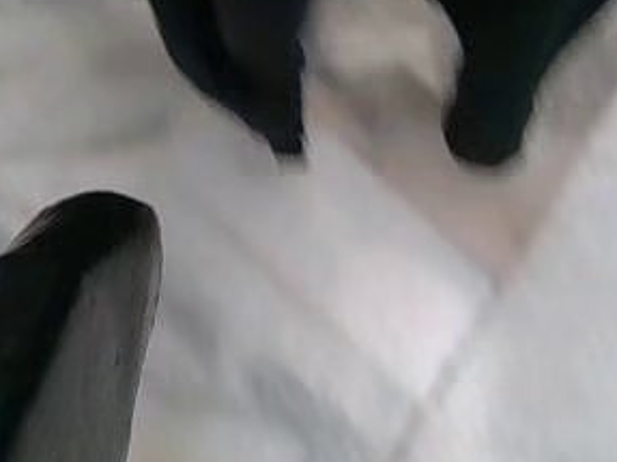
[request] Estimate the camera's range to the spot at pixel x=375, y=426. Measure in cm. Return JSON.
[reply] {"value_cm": 70}
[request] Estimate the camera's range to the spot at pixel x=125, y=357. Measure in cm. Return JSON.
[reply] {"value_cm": 9}
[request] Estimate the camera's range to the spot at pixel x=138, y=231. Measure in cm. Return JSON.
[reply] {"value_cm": 9}
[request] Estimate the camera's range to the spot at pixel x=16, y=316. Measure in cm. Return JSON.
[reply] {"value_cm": 7}
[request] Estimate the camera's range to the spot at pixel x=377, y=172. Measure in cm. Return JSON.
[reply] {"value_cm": 74}
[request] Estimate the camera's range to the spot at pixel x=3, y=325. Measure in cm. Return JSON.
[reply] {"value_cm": 7}
